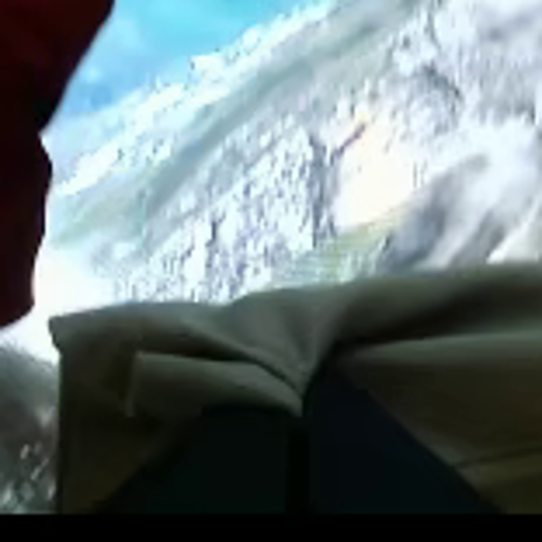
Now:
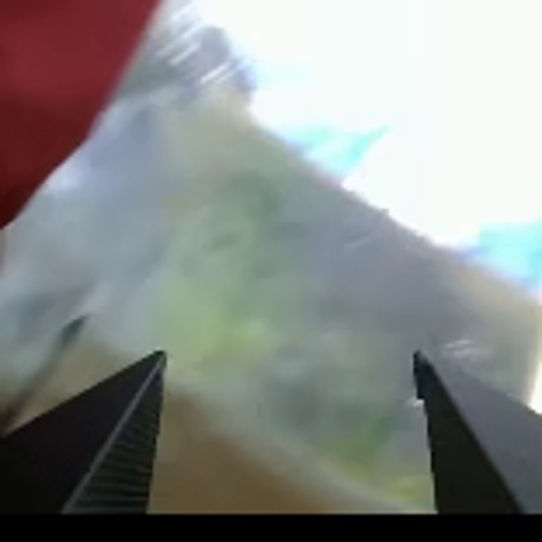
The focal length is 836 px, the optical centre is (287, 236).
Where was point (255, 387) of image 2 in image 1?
[393, 253]
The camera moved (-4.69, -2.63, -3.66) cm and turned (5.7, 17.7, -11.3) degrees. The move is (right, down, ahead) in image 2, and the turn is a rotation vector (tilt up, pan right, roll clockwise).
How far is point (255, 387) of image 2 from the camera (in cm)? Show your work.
In image 1: (393, 253)
Lens distortion: small
With the camera's turn undone = (393, 253) rotated by (-5.7, -17.7, 11.3) degrees = (120, 332)
Disparity in x = 120 - 255 = -135 px
Pixels from centre = 120 - 287 = -167 px
Depth = (focal length * move right - pixels from centre * move ahead) / disparity = (836 * (-4.69) - (-167) * (-3.66)) / (-135) = (-3920.84 - 611.22) / (-135) = -4532.06 / (-135) = 33.6 cm
